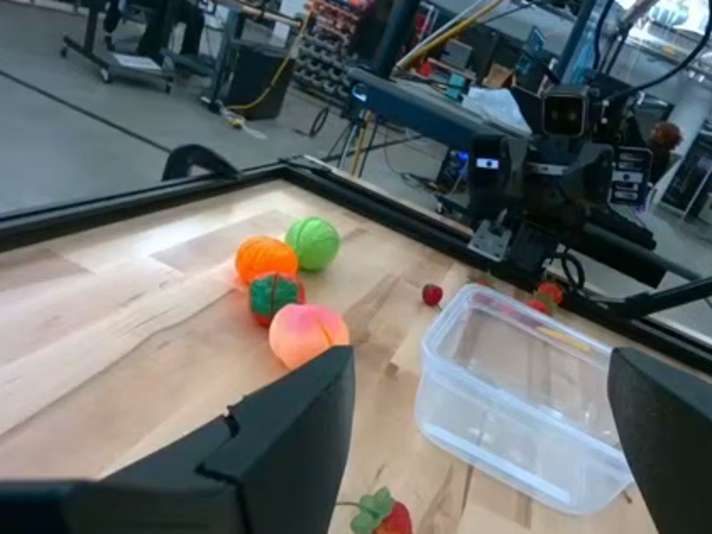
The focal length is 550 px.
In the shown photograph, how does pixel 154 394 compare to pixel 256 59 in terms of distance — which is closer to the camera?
pixel 154 394

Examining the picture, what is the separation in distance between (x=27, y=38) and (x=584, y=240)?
3.943 meters

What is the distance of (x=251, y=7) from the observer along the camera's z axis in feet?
11.495

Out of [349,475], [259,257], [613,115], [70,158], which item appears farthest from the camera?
[70,158]

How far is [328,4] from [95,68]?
1461 millimetres

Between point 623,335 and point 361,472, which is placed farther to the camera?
point 623,335

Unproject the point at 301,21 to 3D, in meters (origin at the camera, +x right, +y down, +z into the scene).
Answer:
(-0.321, -1.519, 3.472)

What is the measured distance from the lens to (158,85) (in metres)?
3.649

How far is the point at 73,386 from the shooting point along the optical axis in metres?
0.281

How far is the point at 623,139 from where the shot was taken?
48.3 centimetres

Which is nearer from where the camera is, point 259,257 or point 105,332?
point 105,332

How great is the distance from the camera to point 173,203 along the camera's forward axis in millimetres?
474

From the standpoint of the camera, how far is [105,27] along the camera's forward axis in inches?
154.75

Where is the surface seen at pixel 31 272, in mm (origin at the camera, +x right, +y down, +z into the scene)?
(-185, 4, 343)

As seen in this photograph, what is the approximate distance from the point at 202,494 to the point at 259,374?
0.901 ft

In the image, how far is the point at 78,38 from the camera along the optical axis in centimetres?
403.0

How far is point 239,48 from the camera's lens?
3.435 meters

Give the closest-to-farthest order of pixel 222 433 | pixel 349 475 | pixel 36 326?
pixel 222 433 < pixel 349 475 < pixel 36 326

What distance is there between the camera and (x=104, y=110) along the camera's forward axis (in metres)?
2.999

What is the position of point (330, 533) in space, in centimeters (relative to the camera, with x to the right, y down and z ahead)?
(-1.1, 11.9, 24.7)

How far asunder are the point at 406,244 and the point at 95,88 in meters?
3.218

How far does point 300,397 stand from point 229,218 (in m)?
0.407

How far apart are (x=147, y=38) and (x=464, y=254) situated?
12.694ft
